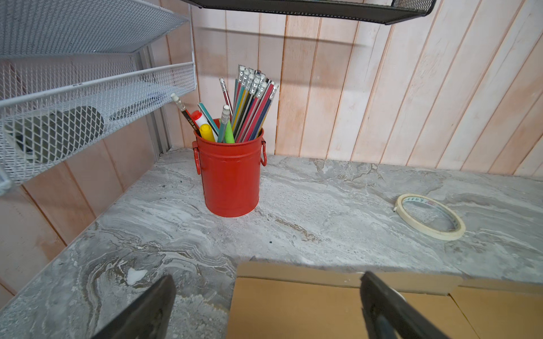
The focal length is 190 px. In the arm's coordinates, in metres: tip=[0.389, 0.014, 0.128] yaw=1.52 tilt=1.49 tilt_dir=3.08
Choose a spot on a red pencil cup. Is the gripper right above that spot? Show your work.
Red pencil cup: pixel (227, 163)
Where the gripper would land: below the image
Gap right in the image ≈ -0.048 m
Gap up in the image ≈ 0.163 m
Image right, in the arm's axes = (cos(yaw), sin(yaw)) = (cos(1.52), sin(1.52)) = (0.051, 0.999)
Image up, in the arm's axes = (-sin(yaw), cos(yaw)) = (-0.999, 0.051)
Move = gap right × image right + gap up × image up = -0.048 × (0.051, 0.999) + 0.163 × (-0.999, 0.051) = (-0.165, -0.040) m
Goal = tip + move = (0.389, 0.014) + (-0.165, -0.040) = (0.224, -0.026) m
Distance to move = √((-0.165)² + (-0.040)²) = 0.170 m
Lined up (within 0.02 m)? 0.170 ≥ 0.02, so no
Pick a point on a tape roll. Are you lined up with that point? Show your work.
Tape roll: pixel (447, 236)
Where the gripper would land: below the image
Gap right in the image ≈ 0.270 m
Gap up in the image ≈ 0.134 m
Image right, in the arm's axes = (cos(yaw), sin(yaw)) = (cos(1.52), sin(1.52)) = (0.051, 0.999)
Image up, in the arm's axes = (-sin(yaw), cos(yaw)) = (-0.999, 0.051)
Move = gap right × image right + gap up × image up = 0.270 × (0.051, 0.999) + 0.134 × (-0.999, 0.051) = (-0.120, 0.277) m
Goal = tip + move = (0.389, 0.014) + (-0.120, 0.277) = (0.269, 0.291) m
Distance to move = √((-0.120)² + 0.277²) = 0.302 m
Lined up (within 0.02 m)? 0.302 ≥ 0.02, so no
